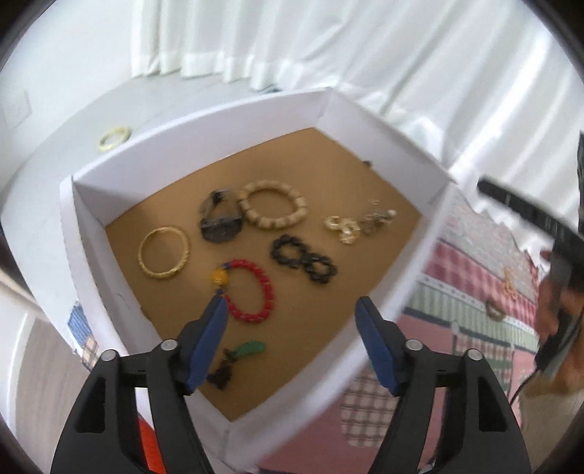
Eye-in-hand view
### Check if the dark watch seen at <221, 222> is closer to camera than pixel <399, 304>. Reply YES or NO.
NO

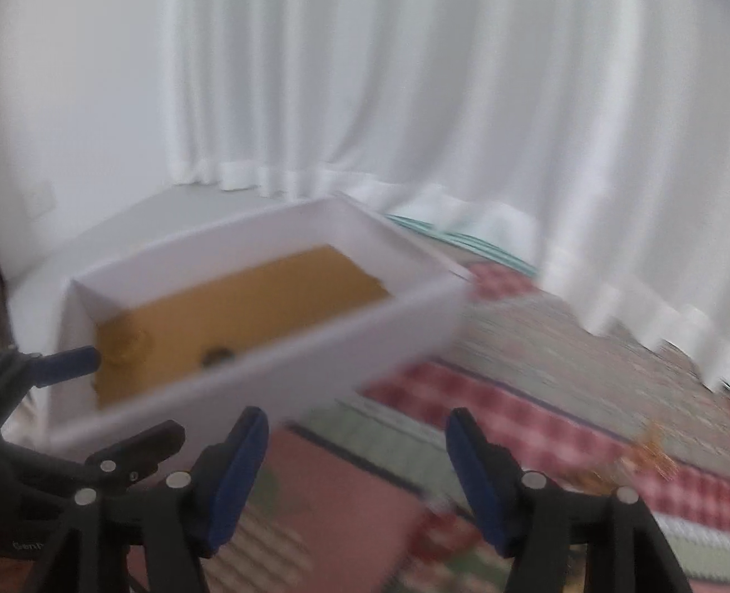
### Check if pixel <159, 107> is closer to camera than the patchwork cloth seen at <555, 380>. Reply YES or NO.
NO

